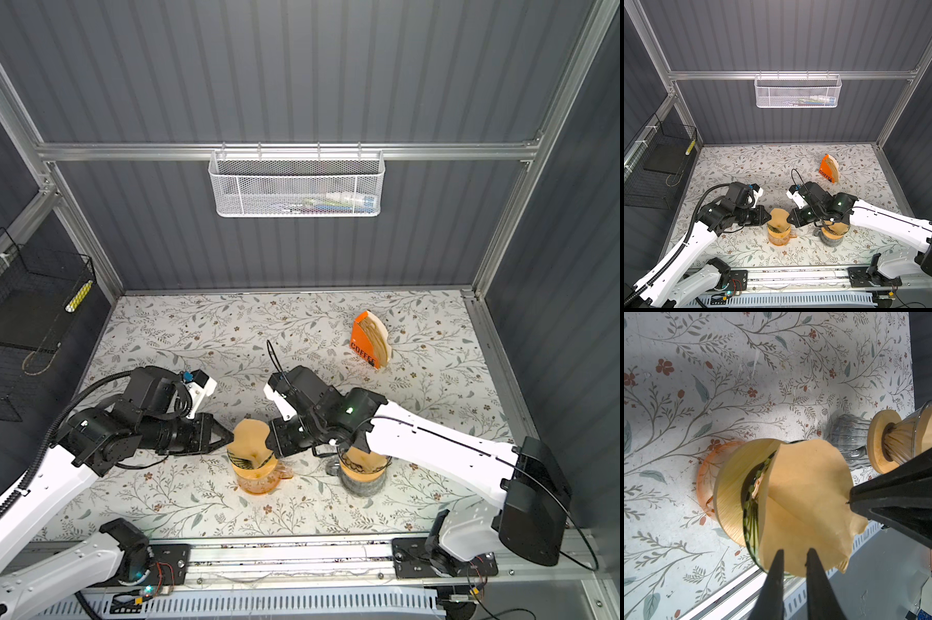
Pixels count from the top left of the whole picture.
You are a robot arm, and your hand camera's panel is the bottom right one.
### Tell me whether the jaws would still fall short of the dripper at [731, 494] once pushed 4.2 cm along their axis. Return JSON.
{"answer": true}

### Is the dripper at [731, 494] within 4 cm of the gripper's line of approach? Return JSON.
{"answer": false}

